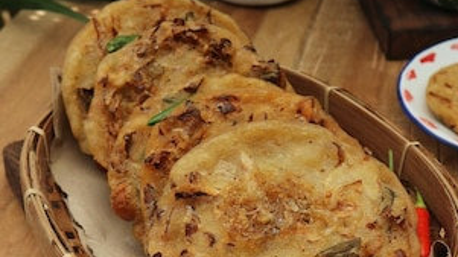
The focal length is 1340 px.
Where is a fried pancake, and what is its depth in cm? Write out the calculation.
Pixel: (285, 228)
Edge pixels: (157, 210), (419, 253)
Apparent size = √((419 − 157)² + (253 − 210)²) = 266 px
True size ≈ 12.6 cm
Distance from the camera = focal length × true size ÷ apparent size = 1340 × 12.6 ÷ 266 = 63.5 cm
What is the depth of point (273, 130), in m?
0.67
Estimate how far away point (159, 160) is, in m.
0.67
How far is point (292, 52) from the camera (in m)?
0.99
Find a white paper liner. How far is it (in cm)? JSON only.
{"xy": [124, 242], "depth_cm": 69.1}
